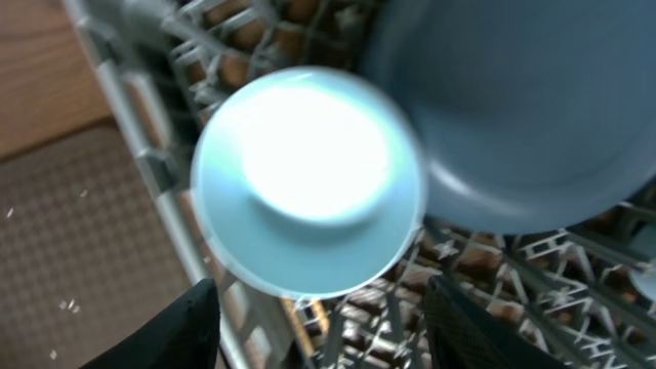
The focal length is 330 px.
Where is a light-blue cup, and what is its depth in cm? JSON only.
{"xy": [309, 178], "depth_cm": 20.4}
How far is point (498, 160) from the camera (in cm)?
18.7
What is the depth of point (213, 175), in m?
0.194
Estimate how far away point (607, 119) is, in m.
0.174
